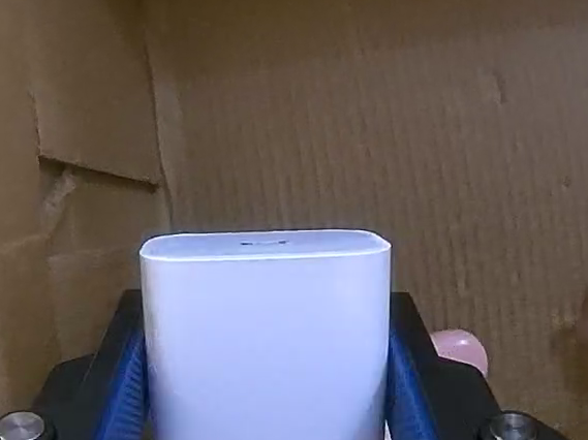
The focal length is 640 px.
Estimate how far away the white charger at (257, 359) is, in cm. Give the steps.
Actual size: about 3.9 cm
Edge pixels: (147, 363), (387, 355)
Size in pixels = sqrt((387 - 147)^2 + (363 - 355)^2) = 240 px
Distance = focal length * actual size / size in pixels = 640 * 3.9 / 240 = 10.4 cm
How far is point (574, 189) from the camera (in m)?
0.178
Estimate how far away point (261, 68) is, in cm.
19.6
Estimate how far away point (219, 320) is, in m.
0.097
